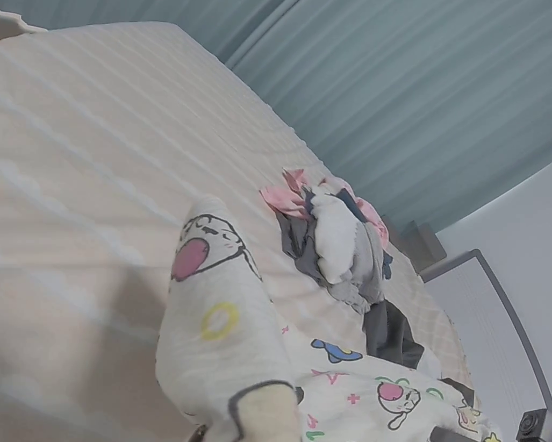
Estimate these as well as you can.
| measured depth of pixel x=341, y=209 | 0.52 m |
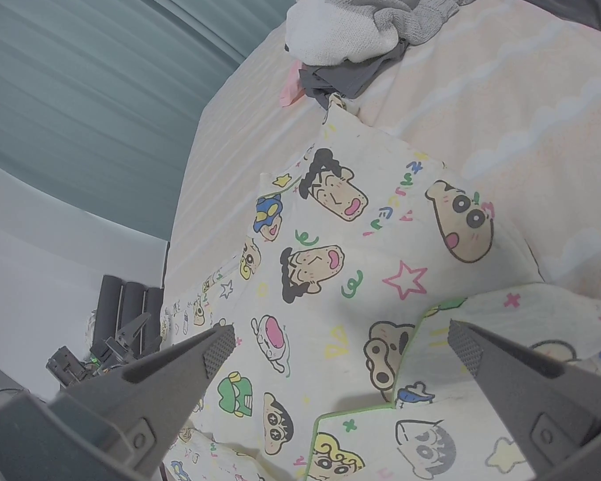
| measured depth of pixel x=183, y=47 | 0.89 m |
